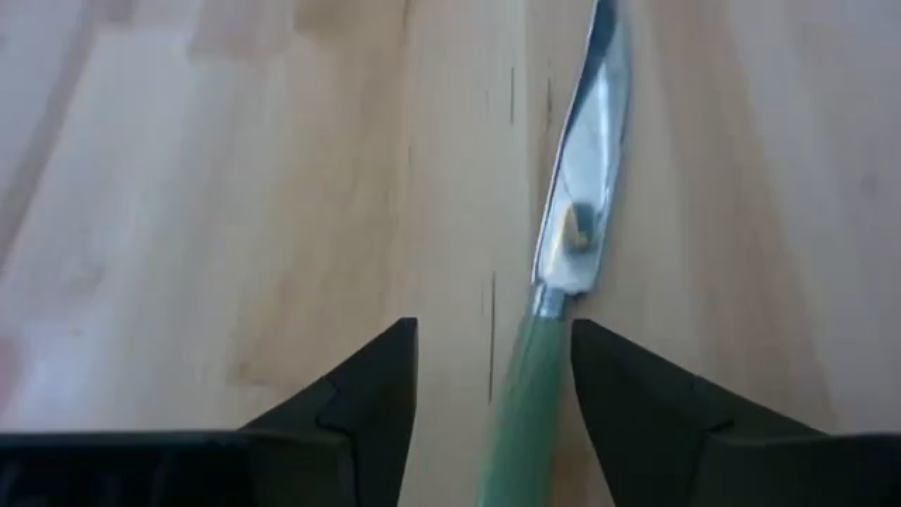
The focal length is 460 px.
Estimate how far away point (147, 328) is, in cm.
14.2
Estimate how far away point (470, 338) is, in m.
0.13
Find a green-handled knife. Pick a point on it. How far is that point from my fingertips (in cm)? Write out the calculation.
Where the fingertips would meet: at (496, 337), depth ≈ 11.0 cm
Green-handled knife: at (589, 149), depth ≈ 14.4 cm
Ahead = object depth − fingertip depth = 14.4 − 11.0 = 3.4 cm
Right of the fingertips ≈ 3.3 cm
Down from the fingertips ≈ -5.3 cm
Distance = √(ahead² + right² + down²) = √(3.4² + 3.3² + (-5.3)²) = 7.1 cm
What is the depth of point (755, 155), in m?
0.14
